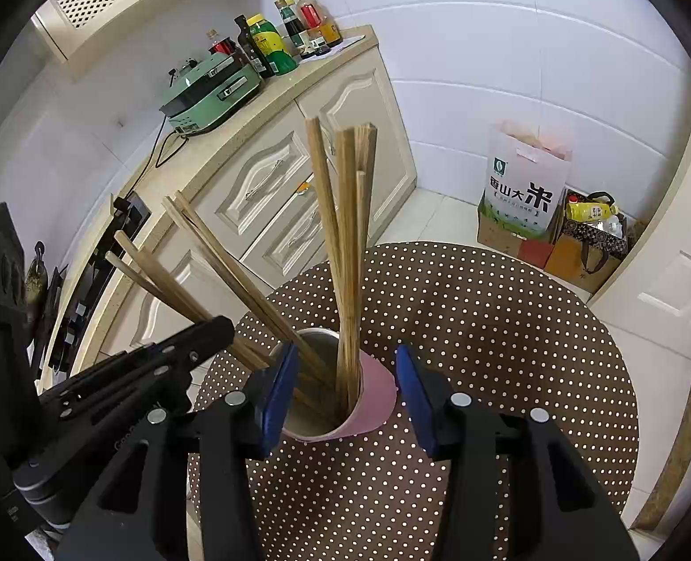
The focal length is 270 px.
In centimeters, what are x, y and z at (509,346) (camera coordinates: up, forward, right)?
(-6.3, 22.2, 15.7)

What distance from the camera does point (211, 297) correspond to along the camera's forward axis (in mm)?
649

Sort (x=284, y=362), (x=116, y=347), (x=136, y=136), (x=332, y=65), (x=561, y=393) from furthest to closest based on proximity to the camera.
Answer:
(x=136, y=136), (x=332, y=65), (x=116, y=347), (x=561, y=393), (x=284, y=362)

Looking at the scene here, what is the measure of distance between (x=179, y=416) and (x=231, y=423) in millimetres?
20

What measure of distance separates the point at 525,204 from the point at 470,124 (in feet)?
1.08

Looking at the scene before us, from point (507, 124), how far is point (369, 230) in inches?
26.51

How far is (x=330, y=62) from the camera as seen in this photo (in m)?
0.58

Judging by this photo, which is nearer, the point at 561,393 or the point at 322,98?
the point at 561,393

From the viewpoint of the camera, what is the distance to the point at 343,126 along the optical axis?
0.73 m

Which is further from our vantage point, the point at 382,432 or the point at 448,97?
the point at 448,97

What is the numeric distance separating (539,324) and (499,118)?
29.70 inches

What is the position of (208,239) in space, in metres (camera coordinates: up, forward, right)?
(0.026, 0.158, -0.087)

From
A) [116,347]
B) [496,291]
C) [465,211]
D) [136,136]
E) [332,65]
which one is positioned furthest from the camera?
[465,211]

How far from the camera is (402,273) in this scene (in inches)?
11.92

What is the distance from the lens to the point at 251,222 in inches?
25.87

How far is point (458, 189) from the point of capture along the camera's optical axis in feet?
3.50

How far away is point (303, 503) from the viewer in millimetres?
214

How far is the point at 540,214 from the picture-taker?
0.67 m

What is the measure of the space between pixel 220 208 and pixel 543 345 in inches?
25.50

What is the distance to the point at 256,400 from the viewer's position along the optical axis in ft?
0.25

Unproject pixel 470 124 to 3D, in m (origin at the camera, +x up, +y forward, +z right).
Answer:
(0.526, 0.738, 0.420)

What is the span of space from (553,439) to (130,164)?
1186 mm
